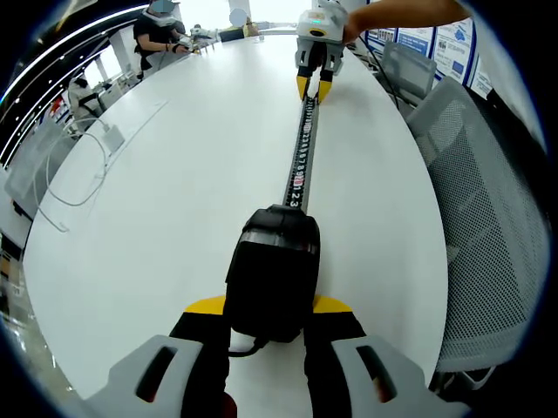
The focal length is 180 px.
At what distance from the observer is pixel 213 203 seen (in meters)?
0.20

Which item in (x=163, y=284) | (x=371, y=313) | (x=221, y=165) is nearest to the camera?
(x=371, y=313)

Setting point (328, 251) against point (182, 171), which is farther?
point (182, 171)

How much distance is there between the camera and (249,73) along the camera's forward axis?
1.402 ft

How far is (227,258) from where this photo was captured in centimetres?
17.2

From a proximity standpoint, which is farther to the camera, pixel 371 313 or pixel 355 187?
pixel 355 187

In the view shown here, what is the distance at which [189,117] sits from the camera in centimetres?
31.1

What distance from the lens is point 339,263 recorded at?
0.16 meters

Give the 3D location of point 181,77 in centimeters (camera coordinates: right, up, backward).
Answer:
(-37.2, 53.9, -51.7)

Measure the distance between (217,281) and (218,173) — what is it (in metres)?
0.13

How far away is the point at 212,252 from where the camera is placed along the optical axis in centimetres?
17.6

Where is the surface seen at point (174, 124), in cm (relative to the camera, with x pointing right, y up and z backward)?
(-20.4, 17.8, -30.5)

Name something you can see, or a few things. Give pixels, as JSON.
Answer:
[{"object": "mesh chair", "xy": [488, 209]}]

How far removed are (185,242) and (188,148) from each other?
0.525 ft

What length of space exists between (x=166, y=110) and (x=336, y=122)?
1.310 ft

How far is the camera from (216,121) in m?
0.29

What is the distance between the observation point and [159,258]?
17.3 cm

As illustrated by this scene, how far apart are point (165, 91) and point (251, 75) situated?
0.31 meters
